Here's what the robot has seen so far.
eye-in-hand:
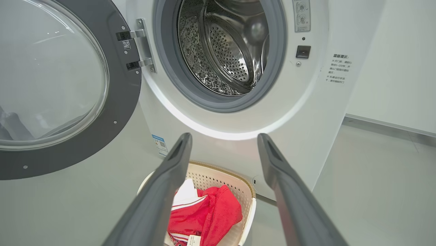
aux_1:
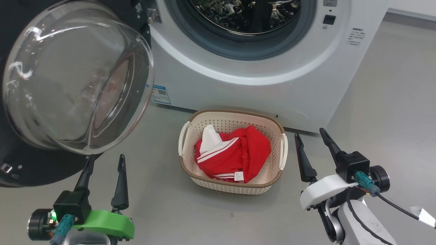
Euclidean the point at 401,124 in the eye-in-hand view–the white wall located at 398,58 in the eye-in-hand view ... 29.2 cm.
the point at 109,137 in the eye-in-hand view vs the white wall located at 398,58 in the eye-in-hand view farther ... The white wall located at 398,58 in the eye-in-hand view.
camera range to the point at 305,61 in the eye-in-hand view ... 27.9 cm.
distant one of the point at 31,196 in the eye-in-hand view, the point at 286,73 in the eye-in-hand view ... The point at 31,196 in the eye-in-hand view.
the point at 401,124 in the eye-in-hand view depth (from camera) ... 68.5 cm.
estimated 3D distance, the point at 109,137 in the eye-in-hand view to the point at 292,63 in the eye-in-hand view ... 44.1 cm.
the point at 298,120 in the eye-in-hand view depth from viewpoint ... 32.0 cm.
